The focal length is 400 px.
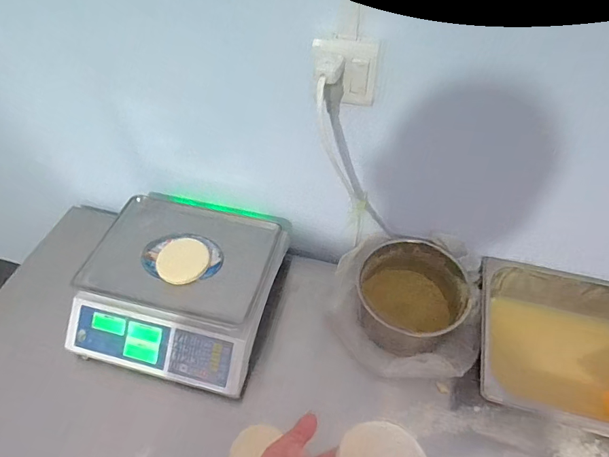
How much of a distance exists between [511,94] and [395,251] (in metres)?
0.33

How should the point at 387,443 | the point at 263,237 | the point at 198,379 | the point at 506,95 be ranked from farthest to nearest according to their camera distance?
the point at 263,237
the point at 198,379
the point at 506,95
the point at 387,443

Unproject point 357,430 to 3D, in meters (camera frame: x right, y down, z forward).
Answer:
(0.057, 0.214, 0.427)

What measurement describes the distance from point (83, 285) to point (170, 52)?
1.53 metres

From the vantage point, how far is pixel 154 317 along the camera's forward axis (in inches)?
27.83

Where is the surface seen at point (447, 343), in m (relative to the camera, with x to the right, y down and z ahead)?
(0.253, 0.204, 0.712)

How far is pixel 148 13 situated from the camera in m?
1.79

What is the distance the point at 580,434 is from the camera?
0.64 meters

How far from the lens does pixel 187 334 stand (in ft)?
2.27

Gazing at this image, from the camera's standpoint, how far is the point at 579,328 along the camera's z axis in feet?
2.51

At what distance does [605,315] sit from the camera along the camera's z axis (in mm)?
755

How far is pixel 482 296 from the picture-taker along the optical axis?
0.72 m

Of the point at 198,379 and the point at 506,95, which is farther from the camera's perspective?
the point at 198,379

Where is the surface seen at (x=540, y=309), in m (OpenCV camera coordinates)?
(0.475, 0.162, 0.811)

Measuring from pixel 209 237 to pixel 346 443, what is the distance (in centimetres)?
47.3

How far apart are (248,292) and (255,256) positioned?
0.08m

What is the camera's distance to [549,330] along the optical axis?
785mm

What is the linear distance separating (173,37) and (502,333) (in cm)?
170.2

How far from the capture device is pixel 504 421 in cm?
66.2

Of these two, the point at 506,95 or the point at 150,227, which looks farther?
the point at 150,227

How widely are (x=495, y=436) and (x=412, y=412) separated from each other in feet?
0.44

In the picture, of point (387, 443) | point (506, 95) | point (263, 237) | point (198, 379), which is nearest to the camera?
point (387, 443)

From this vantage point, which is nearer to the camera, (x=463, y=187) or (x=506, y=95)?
(x=506, y=95)
